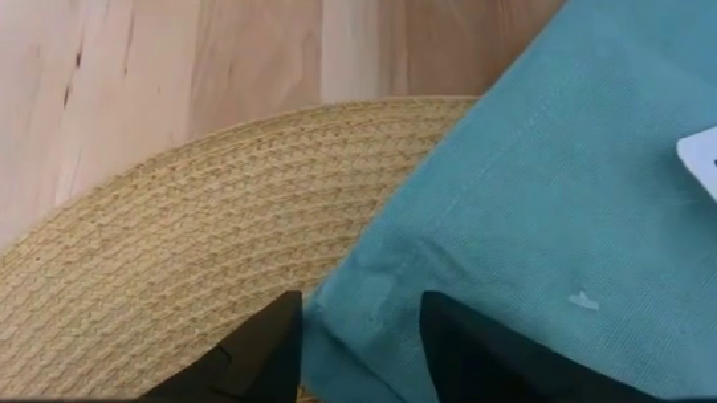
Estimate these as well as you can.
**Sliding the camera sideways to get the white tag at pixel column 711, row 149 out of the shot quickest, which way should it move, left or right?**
left

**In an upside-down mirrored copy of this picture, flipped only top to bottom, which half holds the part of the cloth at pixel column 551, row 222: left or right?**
right

